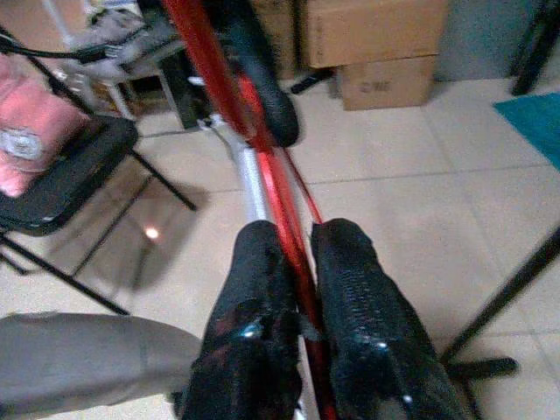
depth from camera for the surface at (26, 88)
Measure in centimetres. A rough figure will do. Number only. 81
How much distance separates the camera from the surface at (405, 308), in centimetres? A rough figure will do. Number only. 6
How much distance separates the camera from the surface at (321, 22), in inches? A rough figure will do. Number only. 48
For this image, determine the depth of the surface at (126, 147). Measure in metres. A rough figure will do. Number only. 0.88
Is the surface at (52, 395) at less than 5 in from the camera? no
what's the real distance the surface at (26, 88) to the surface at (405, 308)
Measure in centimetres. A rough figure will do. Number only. 102
